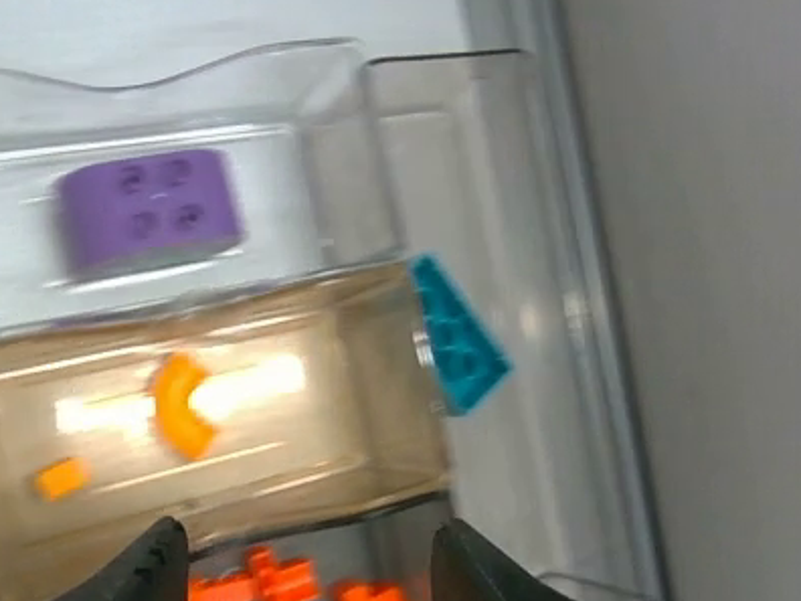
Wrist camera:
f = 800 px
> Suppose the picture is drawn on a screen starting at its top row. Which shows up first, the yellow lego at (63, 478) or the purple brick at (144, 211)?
the purple brick
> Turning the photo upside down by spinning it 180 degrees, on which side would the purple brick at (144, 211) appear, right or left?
right
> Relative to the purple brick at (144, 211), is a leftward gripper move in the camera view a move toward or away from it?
toward
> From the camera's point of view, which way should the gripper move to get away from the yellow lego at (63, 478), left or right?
right
